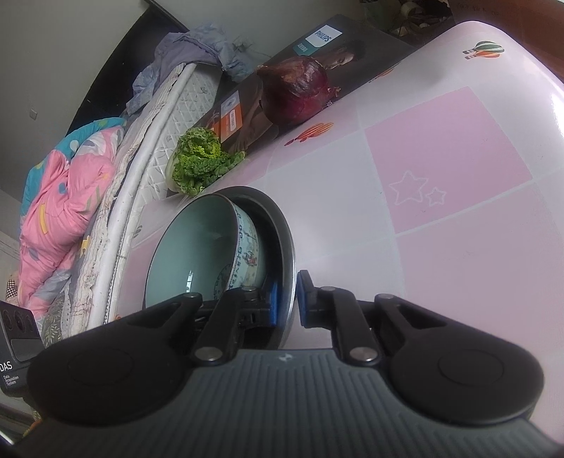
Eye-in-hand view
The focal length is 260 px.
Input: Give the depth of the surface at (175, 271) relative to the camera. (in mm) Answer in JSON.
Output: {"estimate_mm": 191}
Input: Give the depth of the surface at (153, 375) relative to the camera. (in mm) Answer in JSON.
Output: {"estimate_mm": 45}
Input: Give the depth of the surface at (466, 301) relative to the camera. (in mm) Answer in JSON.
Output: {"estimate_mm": 107}
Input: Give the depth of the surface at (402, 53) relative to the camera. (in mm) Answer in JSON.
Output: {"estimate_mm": 285}
